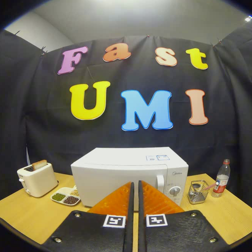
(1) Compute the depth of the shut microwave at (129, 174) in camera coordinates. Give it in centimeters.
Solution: 34.1 centimeters from the camera.
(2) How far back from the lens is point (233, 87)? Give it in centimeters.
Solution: Roughly 64.1 centimeters.
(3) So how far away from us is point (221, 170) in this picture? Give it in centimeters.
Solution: Somewhere near 37.5 centimeters.
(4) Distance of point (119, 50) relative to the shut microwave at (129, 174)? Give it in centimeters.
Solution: About 100.4 centimeters apart.
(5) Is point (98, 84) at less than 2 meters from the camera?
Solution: yes
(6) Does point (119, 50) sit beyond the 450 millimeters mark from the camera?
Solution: yes
